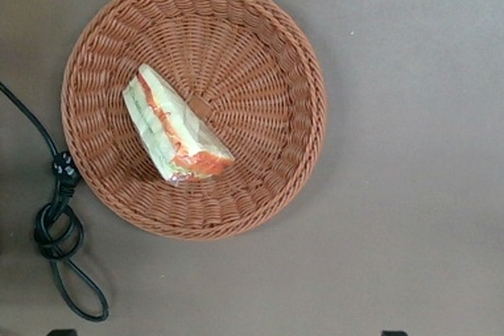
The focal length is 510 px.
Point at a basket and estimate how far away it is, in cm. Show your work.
Position in the image: (268, 116)
Edge pixels: (61, 106), (326, 106)
Size in the image = 326 − 61 = 265 px
True size ≈ 29.3 cm
Distance = focal length × true size / size in the image = 510 × 29.3 / 265 = 56.4 cm
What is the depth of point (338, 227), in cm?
65.0
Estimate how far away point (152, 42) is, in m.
0.590
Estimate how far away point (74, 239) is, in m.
0.653
